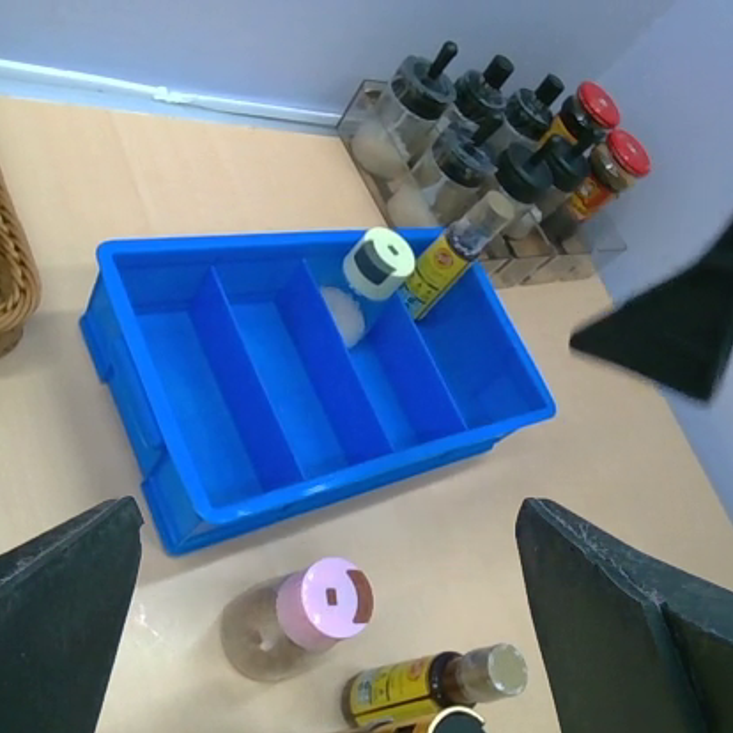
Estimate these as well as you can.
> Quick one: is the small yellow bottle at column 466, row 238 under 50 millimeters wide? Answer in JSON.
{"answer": true}
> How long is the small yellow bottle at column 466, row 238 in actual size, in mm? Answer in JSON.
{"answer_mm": 126}
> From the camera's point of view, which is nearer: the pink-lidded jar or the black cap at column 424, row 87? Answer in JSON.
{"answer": "pink-lidded jar"}
